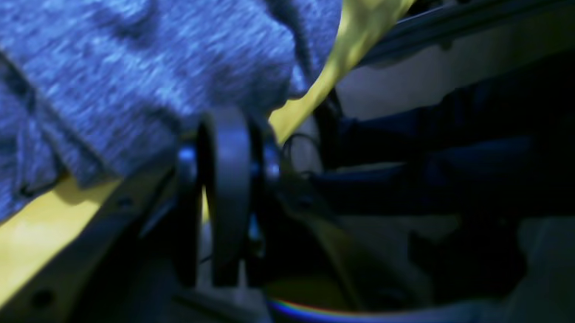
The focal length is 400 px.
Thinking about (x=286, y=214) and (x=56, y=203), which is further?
(x=56, y=203)

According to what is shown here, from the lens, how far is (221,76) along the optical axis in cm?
15.5

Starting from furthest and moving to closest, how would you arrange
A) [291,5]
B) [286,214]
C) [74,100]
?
[291,5] → [74,100] → [286,214]

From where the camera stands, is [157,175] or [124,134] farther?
[124,134]

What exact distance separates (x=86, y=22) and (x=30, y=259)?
0.327ft

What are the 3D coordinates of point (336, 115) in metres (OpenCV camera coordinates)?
(0.147, -0.146, 1.321)

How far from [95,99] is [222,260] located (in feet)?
0.242

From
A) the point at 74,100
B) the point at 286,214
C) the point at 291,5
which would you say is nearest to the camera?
the point at 286,214

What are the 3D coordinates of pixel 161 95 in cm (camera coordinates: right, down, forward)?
(-4.6, -2.4, 14.0)

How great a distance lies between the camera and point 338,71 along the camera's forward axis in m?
0.280

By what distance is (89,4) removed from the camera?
0.421 feet

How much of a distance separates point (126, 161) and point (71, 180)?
0.044 meters

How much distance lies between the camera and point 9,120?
0.133 metres

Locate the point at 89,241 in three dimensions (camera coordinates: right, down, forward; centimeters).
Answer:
(-3.7, 1.5, 6.9)

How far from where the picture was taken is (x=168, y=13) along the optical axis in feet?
0.480

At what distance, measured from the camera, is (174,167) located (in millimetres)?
95

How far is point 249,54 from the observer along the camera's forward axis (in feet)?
0.512

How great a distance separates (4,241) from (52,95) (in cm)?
7.1

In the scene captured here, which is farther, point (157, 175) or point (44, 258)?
point (44, 258)

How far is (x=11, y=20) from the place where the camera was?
115 millimetres

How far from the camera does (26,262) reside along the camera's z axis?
0.151 metres

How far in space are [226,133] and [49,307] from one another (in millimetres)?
54
